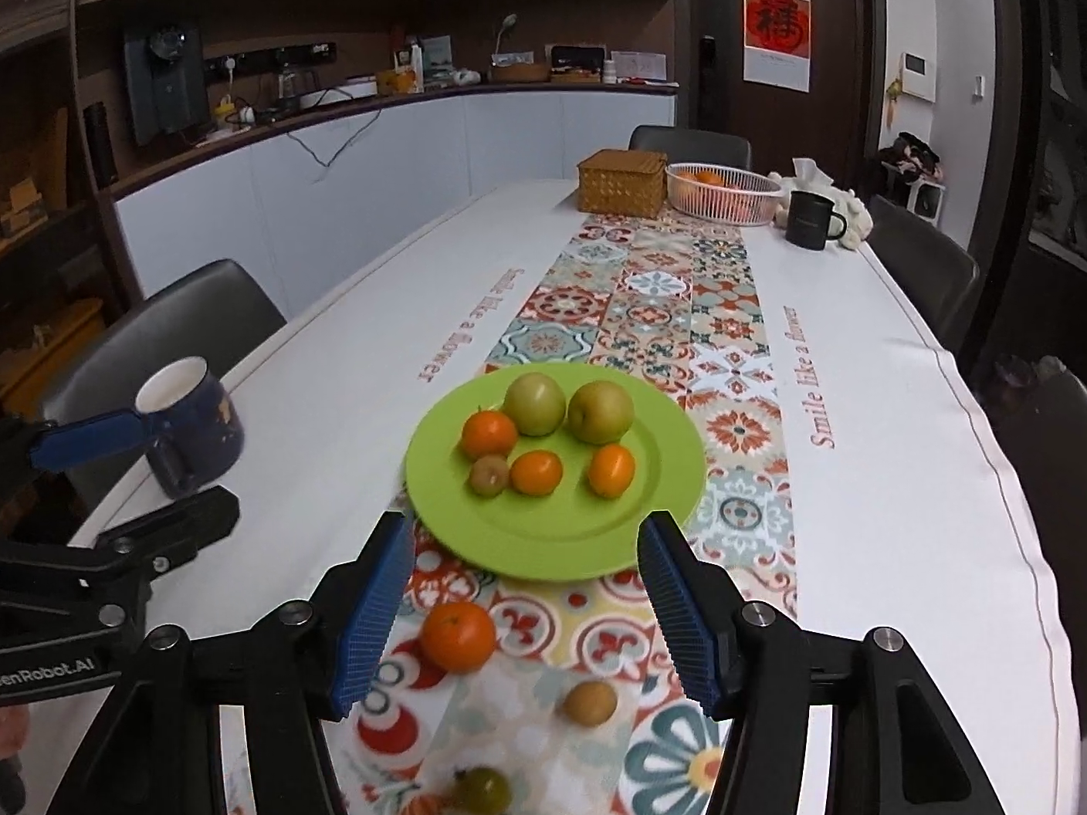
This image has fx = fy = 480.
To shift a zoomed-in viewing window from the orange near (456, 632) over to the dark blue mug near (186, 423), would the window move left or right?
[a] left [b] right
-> a
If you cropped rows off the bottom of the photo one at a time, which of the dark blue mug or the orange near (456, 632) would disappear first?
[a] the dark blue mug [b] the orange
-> b
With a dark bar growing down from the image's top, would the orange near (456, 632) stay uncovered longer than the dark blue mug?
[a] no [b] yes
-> b
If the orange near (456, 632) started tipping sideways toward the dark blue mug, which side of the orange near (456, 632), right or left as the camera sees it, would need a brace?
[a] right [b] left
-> b
